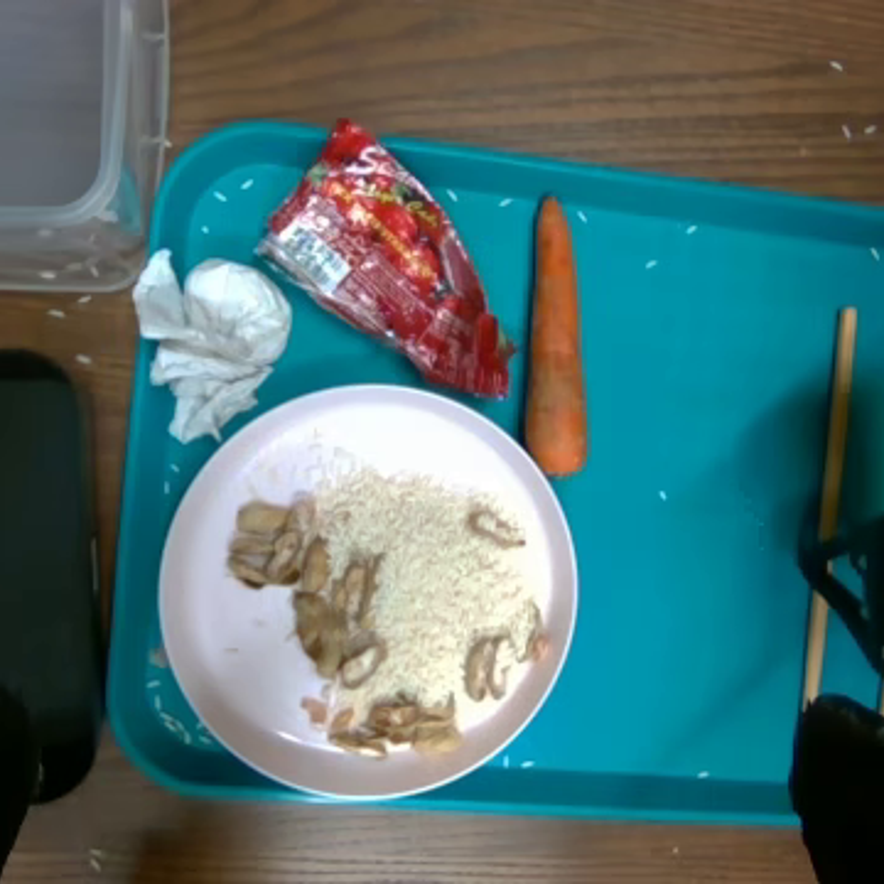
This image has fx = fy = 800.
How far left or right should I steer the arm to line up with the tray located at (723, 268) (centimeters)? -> For the tray located at (723, 268): 15.0 centimeters to the right.
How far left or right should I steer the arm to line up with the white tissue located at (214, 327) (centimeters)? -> For the white tissue located at (214, 327): 8.4 centimeters to the left.
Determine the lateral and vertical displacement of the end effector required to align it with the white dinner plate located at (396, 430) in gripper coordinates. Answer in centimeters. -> The in-plane displacement from the gripper axis to the white dinner plate located at (396, 430) amounts to 0.9 centimeters to the left and 8.2 centimeters down.
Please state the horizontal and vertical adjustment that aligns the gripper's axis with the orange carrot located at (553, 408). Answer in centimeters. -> To center the orange carrot located at (553, 408) on the tool axis, the gripper moves 6.1 centimeters to the right and 7.0 centimeters down.
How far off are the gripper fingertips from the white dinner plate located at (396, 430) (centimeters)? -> About 27.2 centimeters straight-line.
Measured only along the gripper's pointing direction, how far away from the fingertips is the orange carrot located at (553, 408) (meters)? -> Approximately 0.257 meters.
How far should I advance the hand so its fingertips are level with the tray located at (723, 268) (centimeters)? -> 31.8 centimeters from the fingertips.
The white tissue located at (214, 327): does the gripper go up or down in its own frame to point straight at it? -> To aim directly at the white tissue located at (214, 327), the end effector must shift, in its own frame, down.
